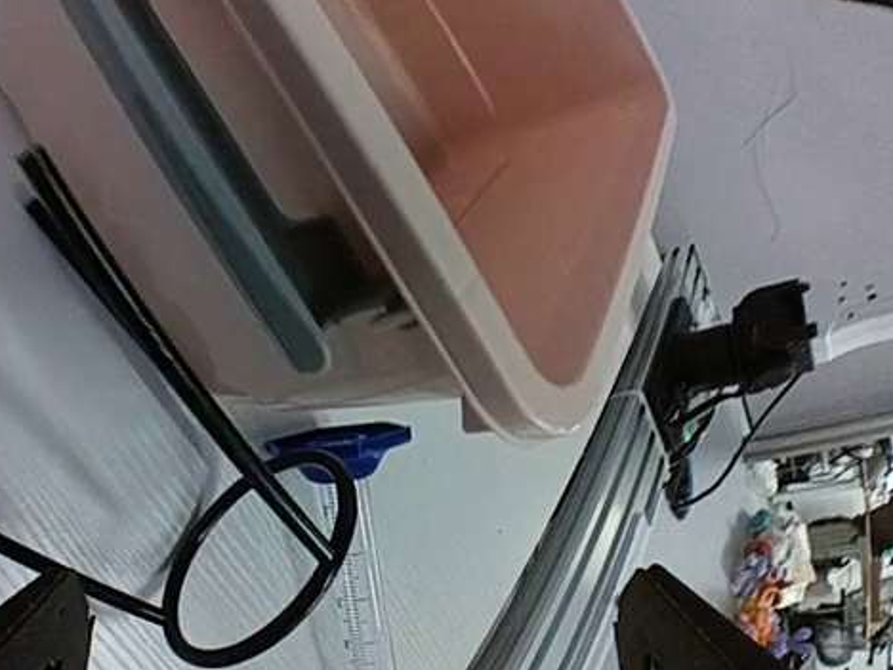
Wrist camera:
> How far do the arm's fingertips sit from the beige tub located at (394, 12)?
369 millimetres
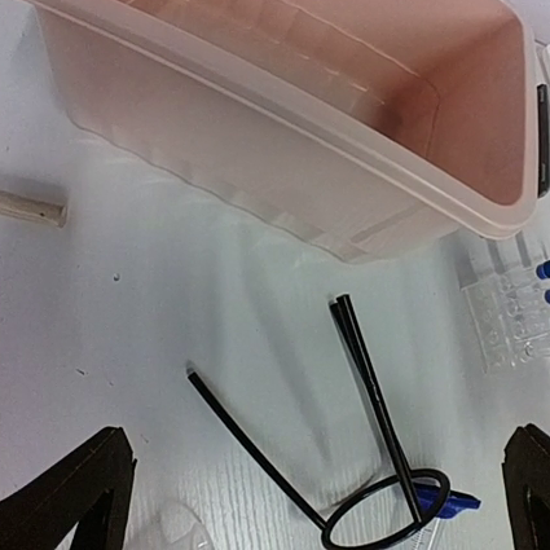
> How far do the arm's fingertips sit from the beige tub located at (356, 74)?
343 millimetres
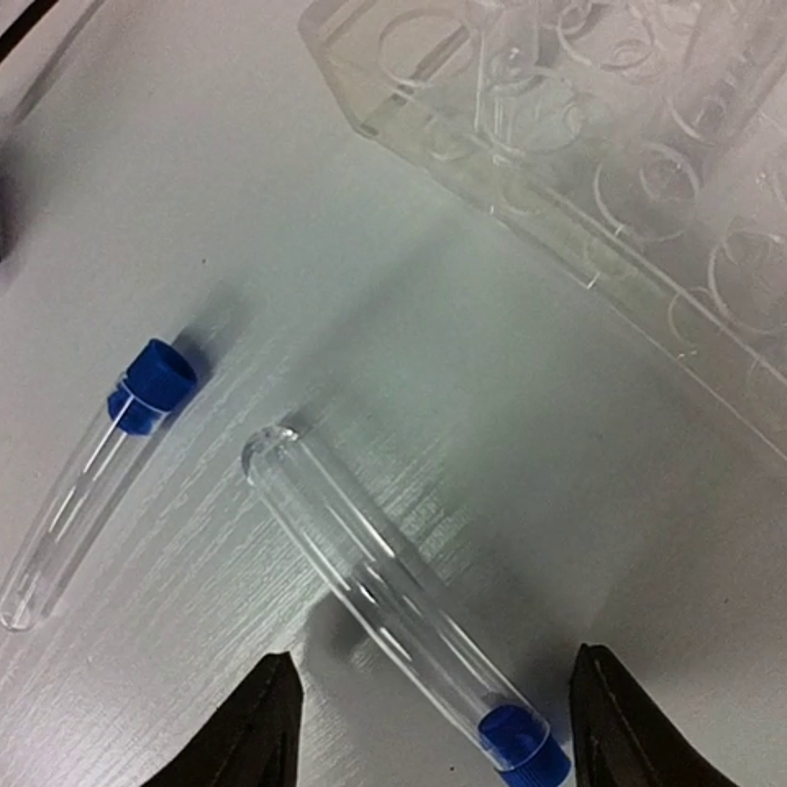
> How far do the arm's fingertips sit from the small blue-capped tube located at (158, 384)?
75 millimetres
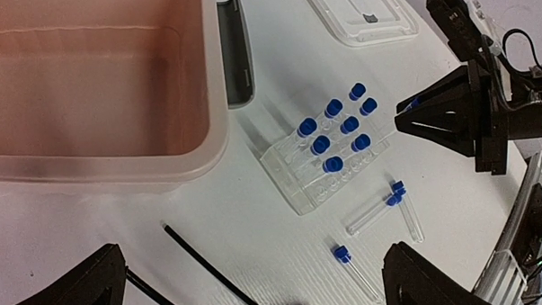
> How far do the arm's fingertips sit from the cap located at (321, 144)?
170 millimetres
